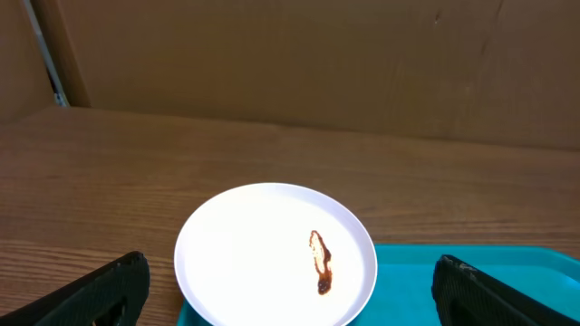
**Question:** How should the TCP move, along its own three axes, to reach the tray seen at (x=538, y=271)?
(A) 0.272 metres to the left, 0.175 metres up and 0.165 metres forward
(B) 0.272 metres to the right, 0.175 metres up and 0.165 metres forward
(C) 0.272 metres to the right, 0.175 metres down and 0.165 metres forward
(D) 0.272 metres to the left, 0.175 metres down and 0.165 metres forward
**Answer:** (C)

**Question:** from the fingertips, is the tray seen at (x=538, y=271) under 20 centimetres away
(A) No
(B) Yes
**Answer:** (A)

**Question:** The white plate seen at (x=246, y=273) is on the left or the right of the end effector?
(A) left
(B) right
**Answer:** (A)

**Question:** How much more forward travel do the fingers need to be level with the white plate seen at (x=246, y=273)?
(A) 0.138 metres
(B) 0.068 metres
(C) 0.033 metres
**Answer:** (A)

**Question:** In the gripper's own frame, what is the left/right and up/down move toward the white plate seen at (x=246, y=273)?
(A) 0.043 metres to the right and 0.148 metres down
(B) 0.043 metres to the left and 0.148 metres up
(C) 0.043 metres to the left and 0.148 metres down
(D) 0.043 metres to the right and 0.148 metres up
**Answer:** (C)

